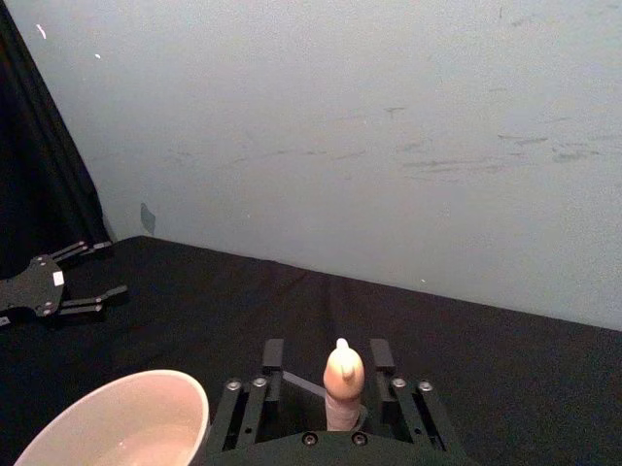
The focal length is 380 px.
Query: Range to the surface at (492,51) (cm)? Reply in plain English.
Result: I'd estimate 32.3 cm.
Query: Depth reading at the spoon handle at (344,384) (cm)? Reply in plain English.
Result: Around 14.6 cm.
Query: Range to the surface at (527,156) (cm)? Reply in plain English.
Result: Looks like 34.2 cm.
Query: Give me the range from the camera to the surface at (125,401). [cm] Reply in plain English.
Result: That's 30.6 cm.
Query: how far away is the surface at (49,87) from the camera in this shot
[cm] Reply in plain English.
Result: Looks like 84.9 cm.
